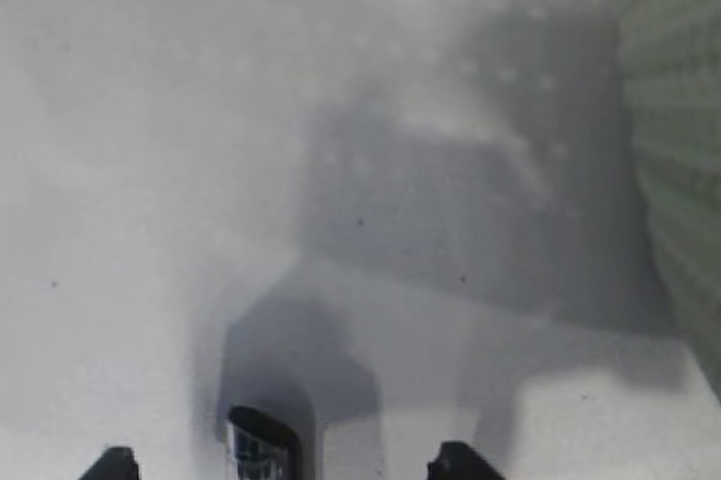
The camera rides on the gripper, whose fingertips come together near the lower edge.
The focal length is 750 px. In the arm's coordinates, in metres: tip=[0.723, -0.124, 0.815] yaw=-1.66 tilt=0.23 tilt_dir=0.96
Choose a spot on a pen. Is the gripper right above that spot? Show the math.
Pen: at (261, 444)
Spot straight below the gripper: (290, 435)
Error right in the image ≈ -0.005 m
Error up in the image ≈ -0.001 m
Image right, in the arm's axes = (cos(yaw), sin(yaw)) = (cos(-1.66), sin(-1.66)) = (-0.089, -0.996)
Image up, in the arm's axes = (-sin(yaw), cos(yaw)) = (0.996, -0.089)
Move = error right · image right + error up · image up = -0.005 · (-0.089, -0.996) + (-0.001) · (0.996, -0.089) = (-0.001, 0.005) m
Goal = tip + move = (0.723, -0.124) + (-0.001, 0.005) = (0.722, -0.119) m
Distance to move = √((-0.001)² + 0.005²) = 0.005 m
Lined up (within 0.02 m)? 0.005 < 0.02, so yes
